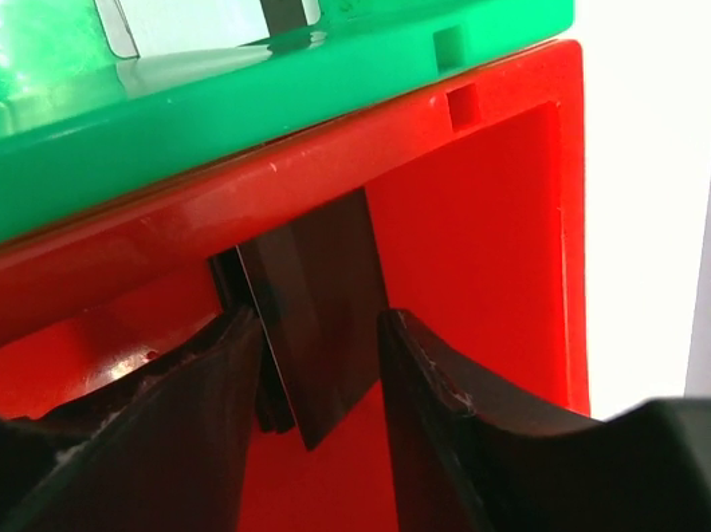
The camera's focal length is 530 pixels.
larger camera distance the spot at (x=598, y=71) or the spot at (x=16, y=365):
the spot at (x=598, y=71)
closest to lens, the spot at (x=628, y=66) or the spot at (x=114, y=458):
the spot at (x=114, y=458)
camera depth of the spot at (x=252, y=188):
7.1 centimeters
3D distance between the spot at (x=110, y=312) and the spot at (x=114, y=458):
9.8 centimeters
